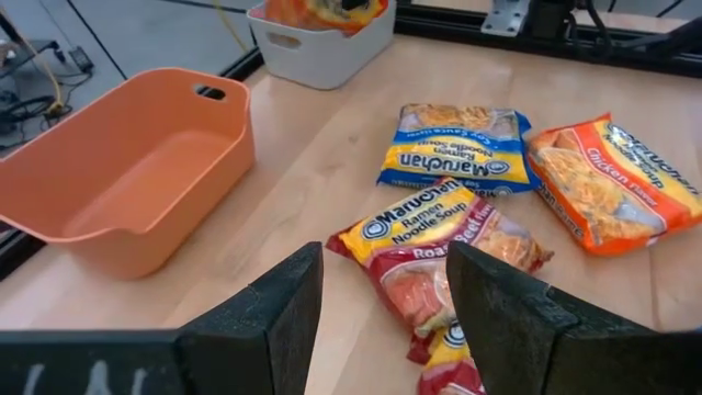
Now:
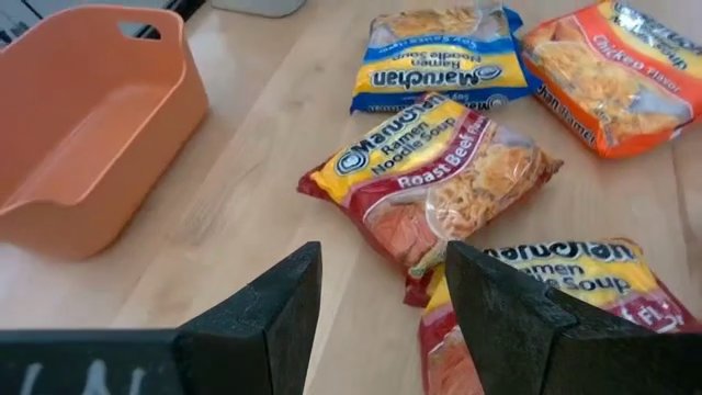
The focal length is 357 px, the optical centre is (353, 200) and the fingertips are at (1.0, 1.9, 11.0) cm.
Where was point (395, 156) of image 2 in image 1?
[413, 229]
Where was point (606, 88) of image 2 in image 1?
[595, 194]
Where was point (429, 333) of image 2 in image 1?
[427, 386]
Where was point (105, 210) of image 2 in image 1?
[161, 240]
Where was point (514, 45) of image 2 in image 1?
[522, 146]
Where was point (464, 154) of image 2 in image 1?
[471, 236]
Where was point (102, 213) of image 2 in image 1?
[158, 242]
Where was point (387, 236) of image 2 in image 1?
[399, 298]
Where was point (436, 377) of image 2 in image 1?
out of view
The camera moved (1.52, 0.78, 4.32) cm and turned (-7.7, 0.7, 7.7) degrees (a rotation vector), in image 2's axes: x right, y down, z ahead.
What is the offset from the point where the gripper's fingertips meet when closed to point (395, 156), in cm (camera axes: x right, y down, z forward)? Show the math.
In image 1: (413, 229)
Lens distortion: small
Corrected for the turn = (413, 229) rotated by (7.7, -0.7, -7.7) degrees = (409, 173)
Parallax in y = 173 - 156 = 17 px
Pixels from centre = 173 - 200 = -27 px
Depth = (focal length * move down - pixels from centre * move ahead) / parallax = (357 * 0.78 - (-27) * 4.32) / 17 = (278.46 - (-116.64)) / 17 = 395.1 / 17 = 23.2 cm
Right of the camera = (x - centre x) * depth / focal length = (395 - 353) * 23.2 / 357 = 2.7 cm
Down from the camera = (y - centre y) * depth / focal length = (156 - 200) * 23.2 / 357 = -2.9 cm
From the fingertips = (right, down, depth) - fingertips = (2.7, -2.9, 23.2) - (1.0, 1.9, 11.0) = (1.7, -4.8, 12.2) cm
If I closed now, would that point be between the fingertips? no
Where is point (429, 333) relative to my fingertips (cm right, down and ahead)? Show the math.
In image 1: (427, 386)
Lens distortion: small, but there's too little parallax to triangulate reliably
Estimated depth ~ 17.3 cm
Right of the camera = (x - centre x) * depth / focal length = (429 - 353) * 17.3 / 357 = 3.7 cm
Down from the camera = (y - centre y) * depth / focal length = (333 - 200) * 17.3 / 357 = 6.4 cm
From the fingertips = (right, down, depth) - fingertips = (3.7, 6.4, 17.3) - (1.0, 1.9, 11.0) = (2.7, 4.5, 6.3) cm
If I closed now, would that point be between the fingertips? no
